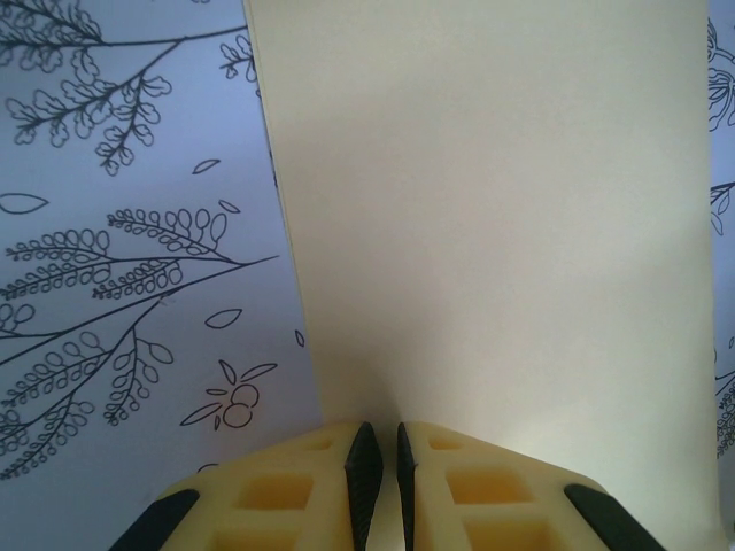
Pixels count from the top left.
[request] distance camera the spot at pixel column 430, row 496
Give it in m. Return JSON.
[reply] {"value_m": 0.062}
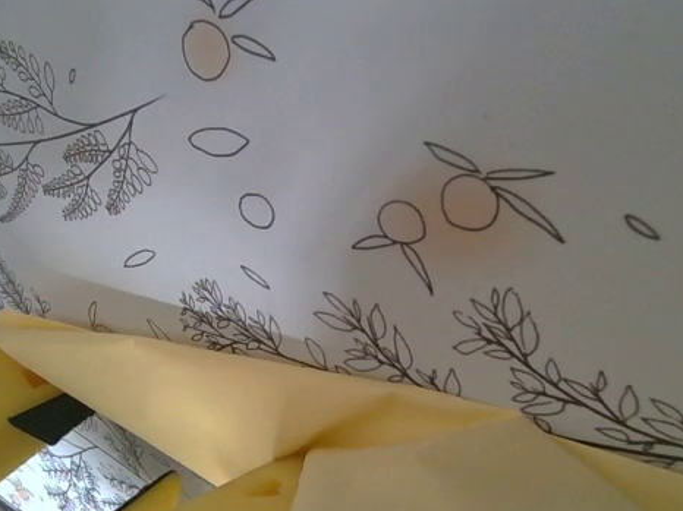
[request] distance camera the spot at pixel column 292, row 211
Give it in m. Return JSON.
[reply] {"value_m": 0.079}
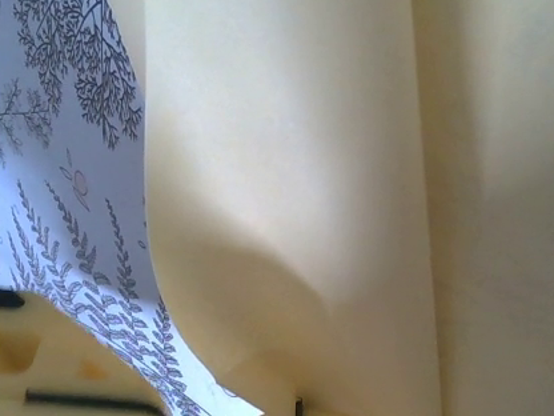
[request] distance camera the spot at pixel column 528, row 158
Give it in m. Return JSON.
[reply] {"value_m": 0.058}
